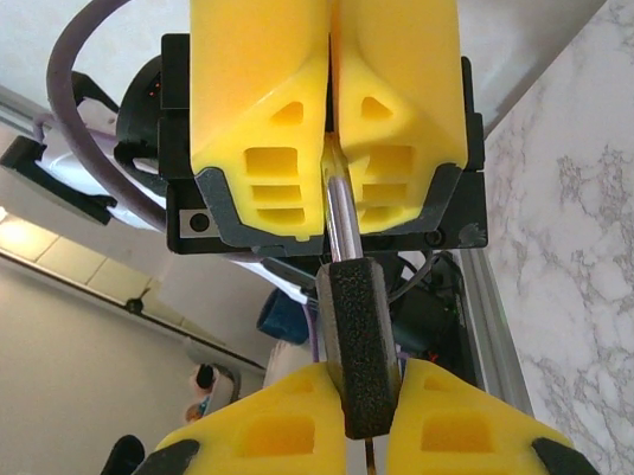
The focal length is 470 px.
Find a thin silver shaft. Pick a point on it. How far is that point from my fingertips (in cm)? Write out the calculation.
Where the fingertips would meet: pixel (367, 390), depth ≈ 9.3 cm
Thin silver shaft: pixel (339, 212), depth ≈ 8.5 cm
Forward = object depth - fingertip depth = 8.5 - 9.3 = -0.8 cm
Right of the fingertips ≈ -0.5 cm
Down from the fingertips ≈ -3.6 cm
Straight-line distance = sqrt(forward^2 + right^2 + down^2) = sqrt((-0.8)^2 + (-0.5)^2 + (-3.6)^2) = 3.7 cm
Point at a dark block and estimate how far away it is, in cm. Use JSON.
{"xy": [359, 337], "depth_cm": 7.5}
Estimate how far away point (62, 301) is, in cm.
309.1
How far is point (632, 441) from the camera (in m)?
0.26
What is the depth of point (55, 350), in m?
2.84
